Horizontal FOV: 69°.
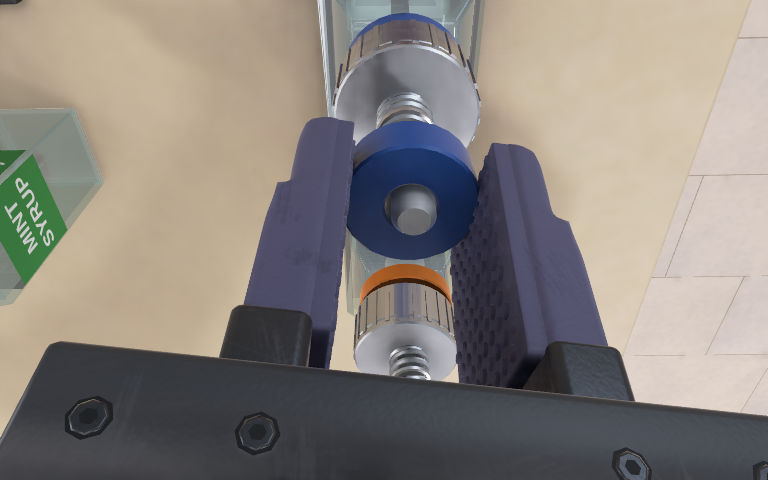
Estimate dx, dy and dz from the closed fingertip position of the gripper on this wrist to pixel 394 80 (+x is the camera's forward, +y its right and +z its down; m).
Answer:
(0.023, -0.003, -0.034)

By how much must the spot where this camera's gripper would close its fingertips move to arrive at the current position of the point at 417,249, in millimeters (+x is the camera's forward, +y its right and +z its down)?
(-1, 2, 13)

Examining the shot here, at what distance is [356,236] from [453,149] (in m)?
0.030

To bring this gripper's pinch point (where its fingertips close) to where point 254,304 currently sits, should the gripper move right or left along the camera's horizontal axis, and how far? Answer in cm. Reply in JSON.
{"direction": "left", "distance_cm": 2.4}

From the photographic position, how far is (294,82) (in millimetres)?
342

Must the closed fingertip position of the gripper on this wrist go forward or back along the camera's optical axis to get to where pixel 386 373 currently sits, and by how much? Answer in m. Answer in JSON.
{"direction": "forward", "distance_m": 0.100}

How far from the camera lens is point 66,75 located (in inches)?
13.38

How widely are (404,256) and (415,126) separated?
31 mm

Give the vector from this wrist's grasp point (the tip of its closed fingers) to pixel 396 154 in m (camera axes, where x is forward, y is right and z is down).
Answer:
(-0.016, -0.003, -0.007)

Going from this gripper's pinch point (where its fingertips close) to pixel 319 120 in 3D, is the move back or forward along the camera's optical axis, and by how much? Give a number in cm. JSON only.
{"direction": "back", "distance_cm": 1.8}

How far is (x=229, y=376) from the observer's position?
0.213 ft

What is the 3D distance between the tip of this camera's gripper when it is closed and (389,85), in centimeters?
4.1

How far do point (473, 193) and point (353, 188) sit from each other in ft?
0.085

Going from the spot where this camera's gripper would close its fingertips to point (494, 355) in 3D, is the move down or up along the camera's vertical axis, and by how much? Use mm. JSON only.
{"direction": "down", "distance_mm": 30}

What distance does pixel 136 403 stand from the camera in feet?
0.200

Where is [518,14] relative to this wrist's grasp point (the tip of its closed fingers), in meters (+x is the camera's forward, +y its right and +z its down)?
(0.186, 0.071, -0.118)

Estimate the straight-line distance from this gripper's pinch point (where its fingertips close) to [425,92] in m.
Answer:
0.040

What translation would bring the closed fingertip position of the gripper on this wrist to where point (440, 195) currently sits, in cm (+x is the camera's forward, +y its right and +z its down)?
(-1.0, 0.7, 0.1)

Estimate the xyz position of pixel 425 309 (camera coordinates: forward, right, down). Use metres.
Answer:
(0.219, 0.016, 0.027)

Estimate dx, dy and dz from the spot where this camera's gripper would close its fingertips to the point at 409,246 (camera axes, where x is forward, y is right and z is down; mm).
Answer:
(-1, 0, 12)
